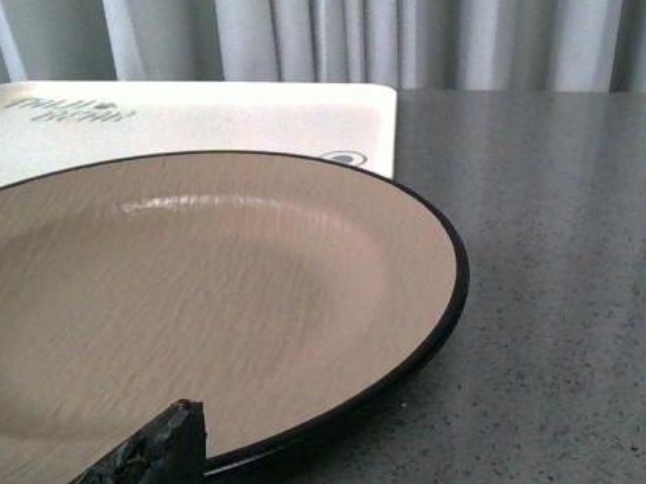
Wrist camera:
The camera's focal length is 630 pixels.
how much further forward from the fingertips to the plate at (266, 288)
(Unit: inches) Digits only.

5.7

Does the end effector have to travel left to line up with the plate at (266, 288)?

yes

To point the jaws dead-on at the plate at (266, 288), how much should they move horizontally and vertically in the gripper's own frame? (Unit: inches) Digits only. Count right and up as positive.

(-2.4, -2.5)

